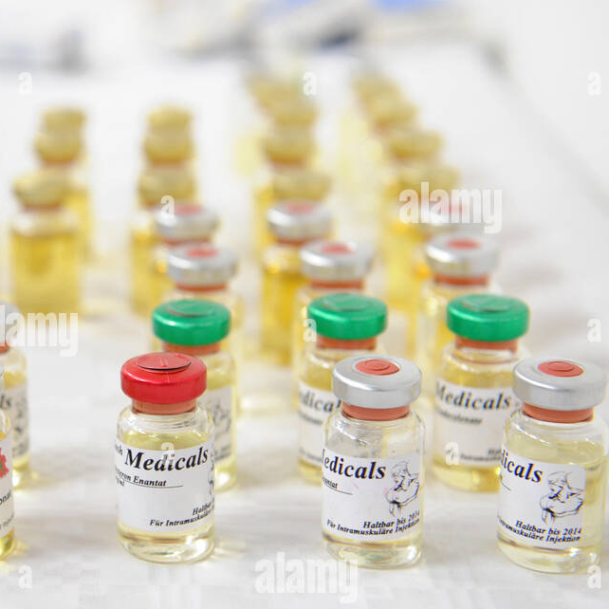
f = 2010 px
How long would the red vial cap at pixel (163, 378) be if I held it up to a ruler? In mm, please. 21 millimeters.
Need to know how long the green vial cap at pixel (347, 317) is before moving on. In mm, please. 21 millimeters.
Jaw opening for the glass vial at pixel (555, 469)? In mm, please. 25 millimeters.
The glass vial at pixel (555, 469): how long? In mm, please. 50 millimeters.
